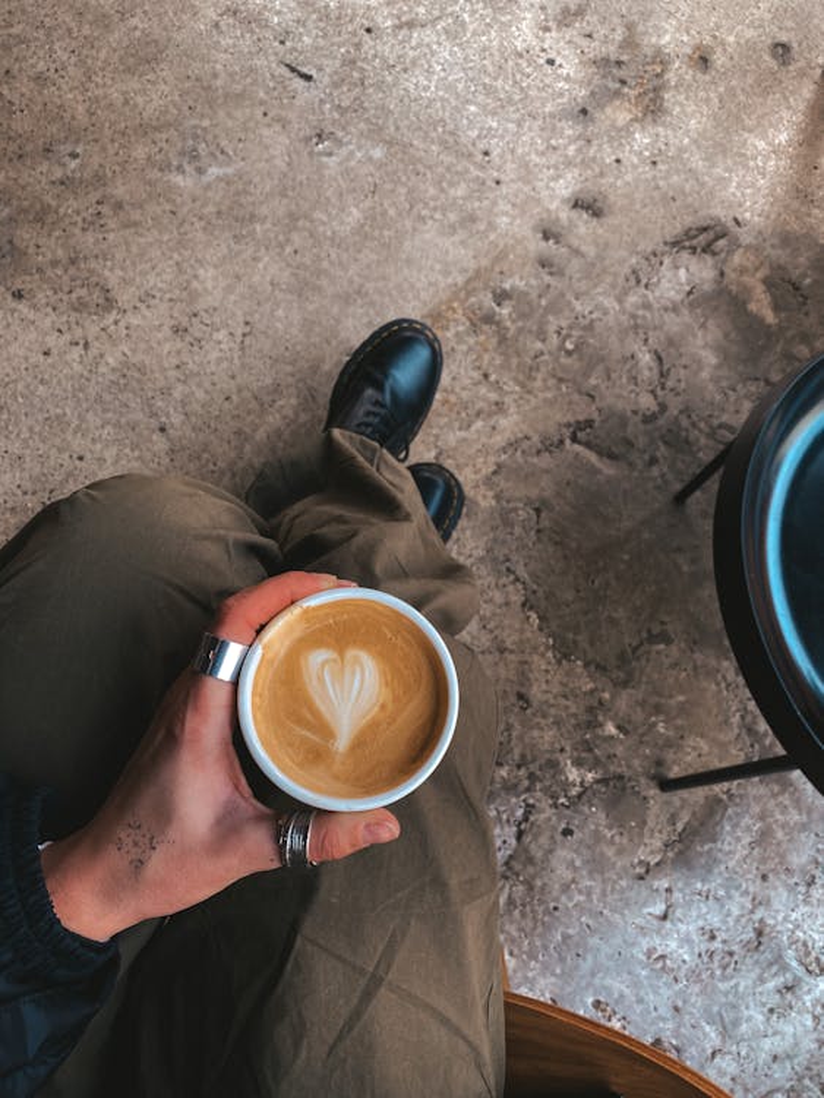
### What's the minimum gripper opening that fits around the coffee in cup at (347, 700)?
approx. 9.0cm

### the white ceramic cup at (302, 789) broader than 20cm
nope

